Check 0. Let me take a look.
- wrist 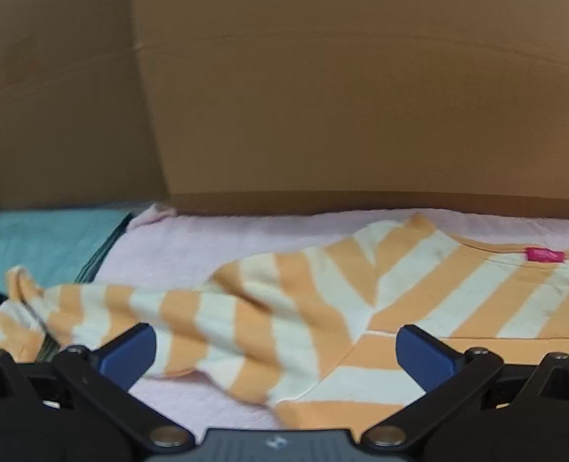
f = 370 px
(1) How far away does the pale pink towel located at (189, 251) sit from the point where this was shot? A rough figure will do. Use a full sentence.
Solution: The camera sees the pale pink towel located at (189, 251) at a depth of 28 centimeters.
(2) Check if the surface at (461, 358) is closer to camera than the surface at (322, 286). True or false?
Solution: True.
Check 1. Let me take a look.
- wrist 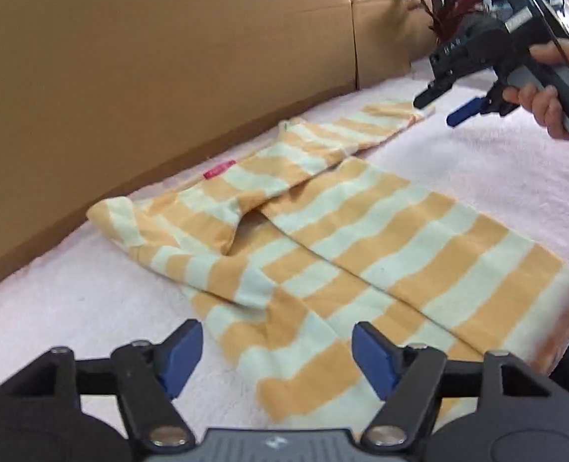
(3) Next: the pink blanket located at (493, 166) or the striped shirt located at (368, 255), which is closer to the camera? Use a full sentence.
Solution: For the pink blanket located at (493, 166) versus the striped shirt located at (368, 255), closer to the camera is the striped shirt.
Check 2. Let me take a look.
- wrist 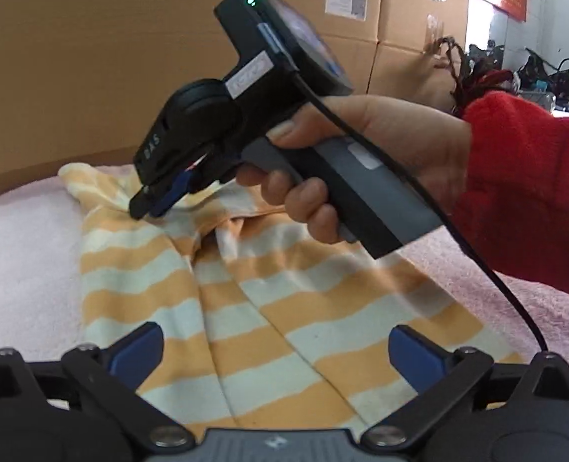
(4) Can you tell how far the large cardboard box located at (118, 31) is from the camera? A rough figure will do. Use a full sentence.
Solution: The large cardboard box located at (118, 31) sits 32 centimeters from the camera.
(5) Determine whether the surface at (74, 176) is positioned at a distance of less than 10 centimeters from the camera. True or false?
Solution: False.
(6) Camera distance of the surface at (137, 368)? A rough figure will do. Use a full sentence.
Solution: In this image, the depth of the surface at (137, 368) is roughly 10 centimeters.
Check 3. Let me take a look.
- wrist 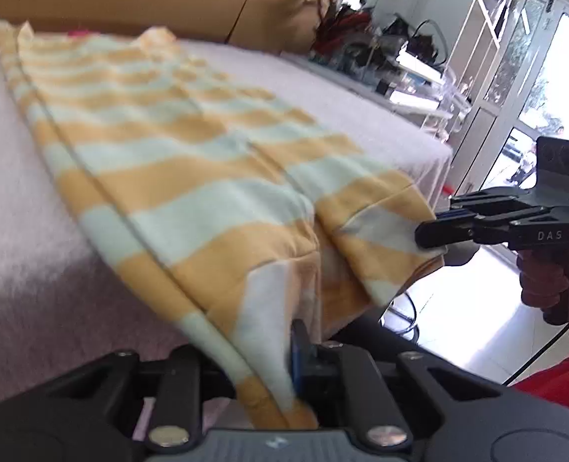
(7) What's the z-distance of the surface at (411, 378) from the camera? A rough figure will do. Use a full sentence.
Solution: The surface at (411, 378) has a depth from the camera of 8 centimeters.
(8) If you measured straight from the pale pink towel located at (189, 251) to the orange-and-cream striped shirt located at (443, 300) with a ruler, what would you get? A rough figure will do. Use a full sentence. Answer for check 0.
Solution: The actual distance between the pale pink towel located at (189, 251) and the orange-and-cream striped shirt located at (443, 300) is close to 18 centimeters.
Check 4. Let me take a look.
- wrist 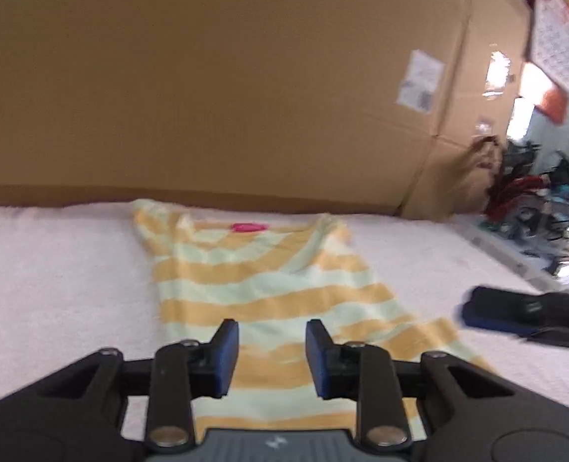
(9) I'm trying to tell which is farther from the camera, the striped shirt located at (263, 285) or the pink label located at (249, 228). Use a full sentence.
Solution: Given the striped shirt located at (263, 285) and the pink label located at (249, 228), the farther one from the lens is the pink label.
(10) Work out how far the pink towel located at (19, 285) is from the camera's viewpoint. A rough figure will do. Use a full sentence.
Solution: The distance from the camera to the pink towel located at (19, 285) is 23 centimeters.
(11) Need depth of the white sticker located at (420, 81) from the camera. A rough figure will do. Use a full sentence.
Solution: The white sticker located at (420, 81) sits 50 centimeters from the camera.
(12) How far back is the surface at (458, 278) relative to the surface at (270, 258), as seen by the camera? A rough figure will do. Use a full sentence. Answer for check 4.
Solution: Relative to the camera, the surface at (458, 278) is deeper than the surface at (270, 258) by 9 centimeters.
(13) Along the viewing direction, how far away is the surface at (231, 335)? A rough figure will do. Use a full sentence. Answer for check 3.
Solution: The picture puts the surface at (231, 335) at a depth of 10 centimeters.
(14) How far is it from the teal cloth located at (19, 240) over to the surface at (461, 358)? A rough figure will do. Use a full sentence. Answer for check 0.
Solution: The distance from the teal cloth located at (19, 240) to the surface at (461, 358) is 40 centimeters.
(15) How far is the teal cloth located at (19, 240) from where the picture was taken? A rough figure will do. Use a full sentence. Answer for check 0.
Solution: Looking through the camera, the teal cloth located at (19, 240) is about 32 centimeters away.
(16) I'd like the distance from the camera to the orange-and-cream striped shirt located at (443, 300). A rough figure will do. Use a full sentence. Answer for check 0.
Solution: Along the camera's viewing axis, the orange-and-cream striped shirt located at (443, 300) is 21 centimeters out.
